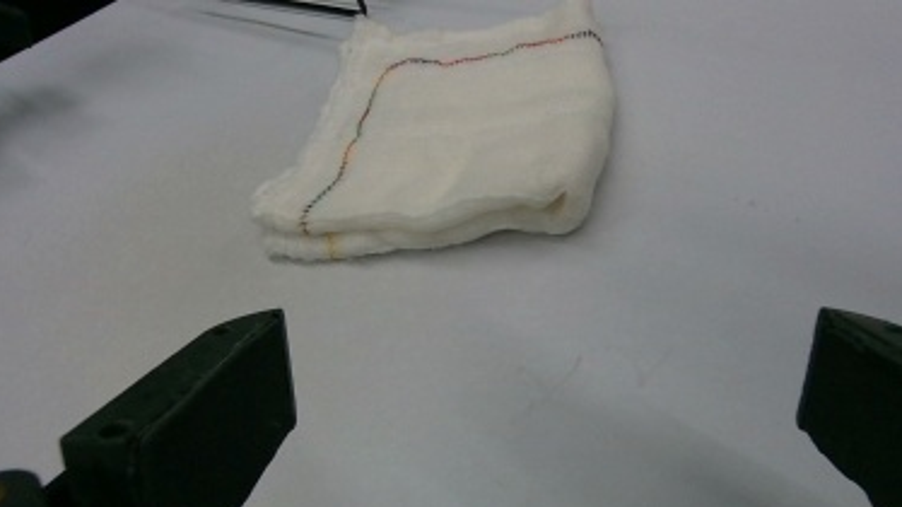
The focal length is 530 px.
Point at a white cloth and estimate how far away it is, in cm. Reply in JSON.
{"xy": [457, 150], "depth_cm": 20.1}
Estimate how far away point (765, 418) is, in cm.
12.9
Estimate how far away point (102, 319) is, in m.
0.215
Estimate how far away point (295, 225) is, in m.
0.198
